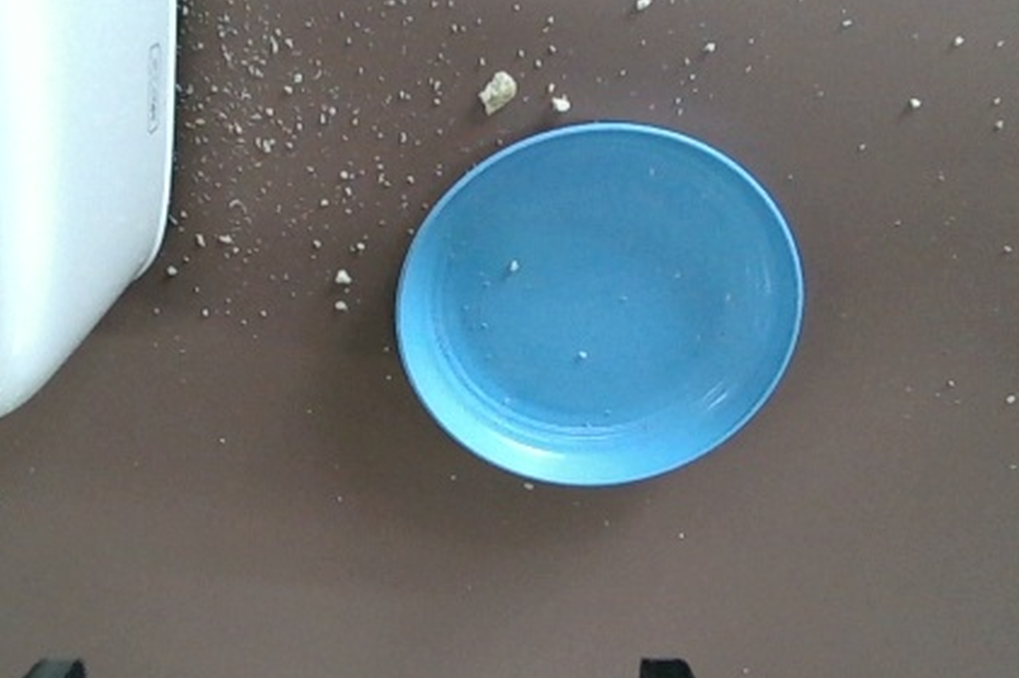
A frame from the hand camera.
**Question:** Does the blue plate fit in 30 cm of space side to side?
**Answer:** Yes

